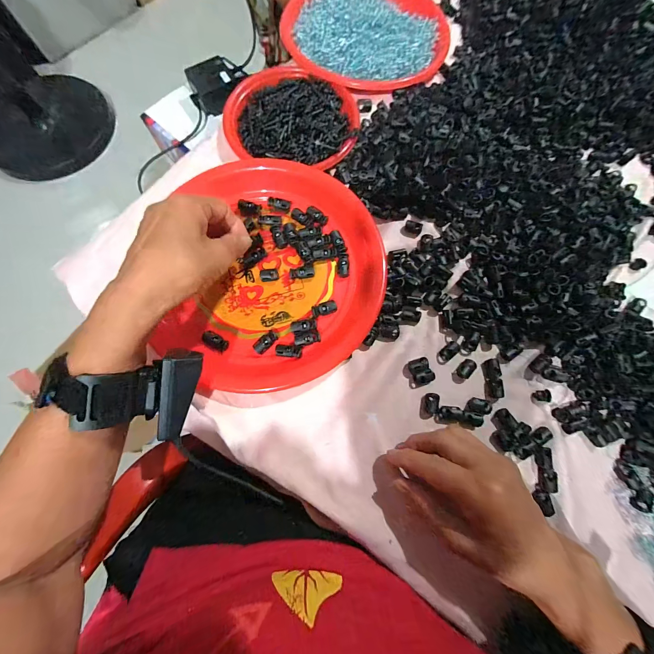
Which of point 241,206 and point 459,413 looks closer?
point 459,413

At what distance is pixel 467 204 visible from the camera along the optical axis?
349mm

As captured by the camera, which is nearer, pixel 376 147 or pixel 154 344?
pixel 154 344

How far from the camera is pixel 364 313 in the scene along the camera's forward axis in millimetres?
318

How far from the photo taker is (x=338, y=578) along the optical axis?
0.735ft

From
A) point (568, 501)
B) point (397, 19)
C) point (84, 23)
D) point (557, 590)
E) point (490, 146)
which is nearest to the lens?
point (557, 590)

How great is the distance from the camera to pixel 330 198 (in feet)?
1.15

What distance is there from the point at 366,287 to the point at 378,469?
0.18 meters

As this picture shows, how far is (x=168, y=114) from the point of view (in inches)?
23.02

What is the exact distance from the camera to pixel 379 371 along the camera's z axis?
0.31m

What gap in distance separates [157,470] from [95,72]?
1.43 metres

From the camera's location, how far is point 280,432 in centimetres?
29.3

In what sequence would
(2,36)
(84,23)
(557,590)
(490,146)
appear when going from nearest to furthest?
(557,590) → (490,146) → (2,36) → (84,23)

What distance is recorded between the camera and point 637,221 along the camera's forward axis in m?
0.35

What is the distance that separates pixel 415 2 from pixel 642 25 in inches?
11.09

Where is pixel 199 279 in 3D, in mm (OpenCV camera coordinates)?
(-94, -35, 223)

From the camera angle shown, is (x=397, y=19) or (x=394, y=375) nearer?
(x=394, y=375)

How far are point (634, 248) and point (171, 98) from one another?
2.604 ft

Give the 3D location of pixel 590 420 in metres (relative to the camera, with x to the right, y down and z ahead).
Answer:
(0.258, 0.091, 0.296)

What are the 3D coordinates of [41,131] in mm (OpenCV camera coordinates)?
(-877, -602, 927)

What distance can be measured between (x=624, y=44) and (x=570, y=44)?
0.06 metres

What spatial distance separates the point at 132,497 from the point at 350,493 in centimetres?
21.2

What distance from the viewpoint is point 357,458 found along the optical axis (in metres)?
0.29
